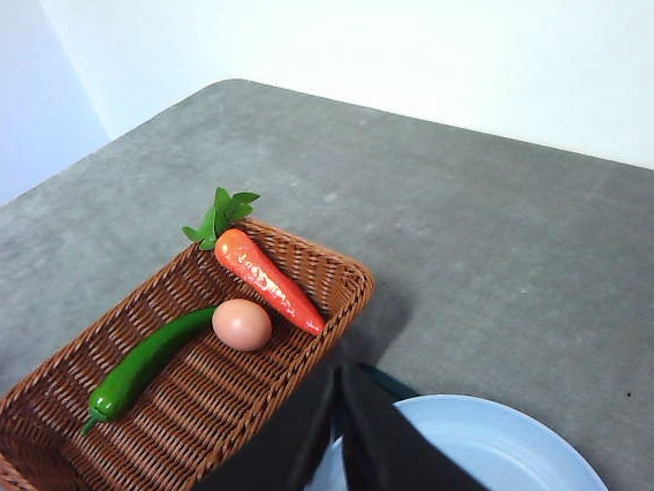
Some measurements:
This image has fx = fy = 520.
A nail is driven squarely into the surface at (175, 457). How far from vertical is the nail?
2°.

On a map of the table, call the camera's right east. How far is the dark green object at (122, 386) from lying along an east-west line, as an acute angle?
57°.

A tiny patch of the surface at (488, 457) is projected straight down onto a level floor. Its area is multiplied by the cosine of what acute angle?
18°.

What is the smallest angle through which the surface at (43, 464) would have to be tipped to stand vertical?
21°.

